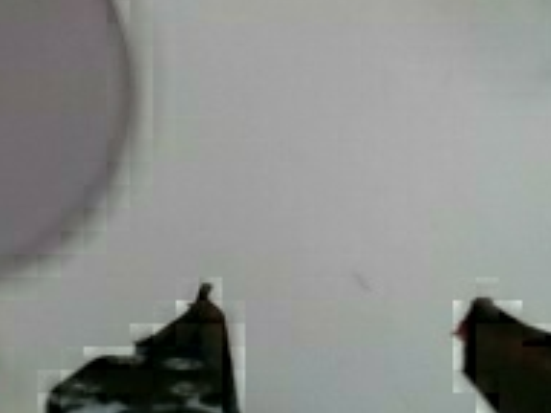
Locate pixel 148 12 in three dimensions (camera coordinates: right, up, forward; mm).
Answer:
(-77, 119, 538)

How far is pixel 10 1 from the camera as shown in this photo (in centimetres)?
51.8

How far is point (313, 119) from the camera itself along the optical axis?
550 mm

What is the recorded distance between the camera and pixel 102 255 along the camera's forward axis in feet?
1.763

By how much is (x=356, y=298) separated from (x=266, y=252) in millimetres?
61

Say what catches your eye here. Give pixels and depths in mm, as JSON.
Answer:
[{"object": "bench", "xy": [359, 128], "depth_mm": 553}]

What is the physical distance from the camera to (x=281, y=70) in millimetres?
548

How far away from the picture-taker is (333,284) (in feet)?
1.811

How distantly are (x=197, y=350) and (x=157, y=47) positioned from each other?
42.3 centimetres

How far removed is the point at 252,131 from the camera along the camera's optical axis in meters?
0.547

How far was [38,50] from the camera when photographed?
524 millimetres

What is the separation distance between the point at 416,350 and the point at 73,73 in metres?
0.268

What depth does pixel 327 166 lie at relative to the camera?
0.551 metres

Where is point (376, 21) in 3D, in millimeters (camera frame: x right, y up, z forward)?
(62, 114, 553)

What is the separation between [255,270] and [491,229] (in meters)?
0.146
